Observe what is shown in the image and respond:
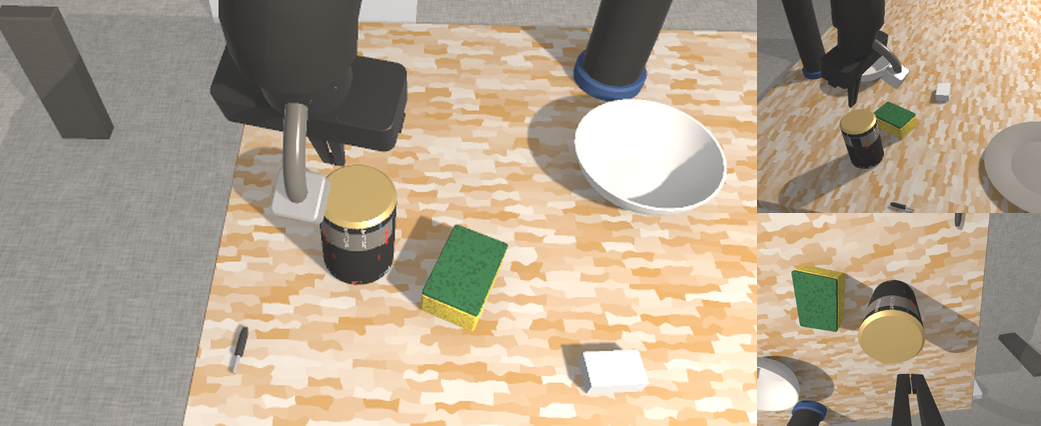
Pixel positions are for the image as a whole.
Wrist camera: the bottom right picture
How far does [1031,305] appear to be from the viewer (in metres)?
1.311

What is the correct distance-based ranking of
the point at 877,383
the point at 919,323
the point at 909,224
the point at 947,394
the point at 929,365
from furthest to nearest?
the point at 947,394 > the point at 877,383 > the point at 929,365 > the point at 909,224 > the point at 919,323

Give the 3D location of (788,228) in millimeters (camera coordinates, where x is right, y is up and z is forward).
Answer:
(-148, 122, 195)

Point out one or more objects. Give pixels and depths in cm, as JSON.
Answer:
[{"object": "bowl", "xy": [775, 386], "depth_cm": 35.8}, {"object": "can", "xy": [892, 324], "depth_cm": 14.5}, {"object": "sponge", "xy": [819, 297], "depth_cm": 20.6}]

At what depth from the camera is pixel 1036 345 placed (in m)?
1.561

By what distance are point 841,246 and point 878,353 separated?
16.0 cm

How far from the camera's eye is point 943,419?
2388 millimetres

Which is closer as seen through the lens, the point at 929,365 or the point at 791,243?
the point at 791,243

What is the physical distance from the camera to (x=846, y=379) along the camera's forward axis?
1.183ft

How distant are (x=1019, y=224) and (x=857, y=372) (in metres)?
1.362

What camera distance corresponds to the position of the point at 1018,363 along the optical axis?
5.602ft

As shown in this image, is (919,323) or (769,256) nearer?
(919,323)

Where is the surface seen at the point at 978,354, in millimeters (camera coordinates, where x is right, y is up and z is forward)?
(888, -387, 1622)

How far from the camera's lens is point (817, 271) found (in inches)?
7.98

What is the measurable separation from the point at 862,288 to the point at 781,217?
5.20 inches

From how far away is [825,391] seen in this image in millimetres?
385

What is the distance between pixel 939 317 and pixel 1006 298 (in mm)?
1340

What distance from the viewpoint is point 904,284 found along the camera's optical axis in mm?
221
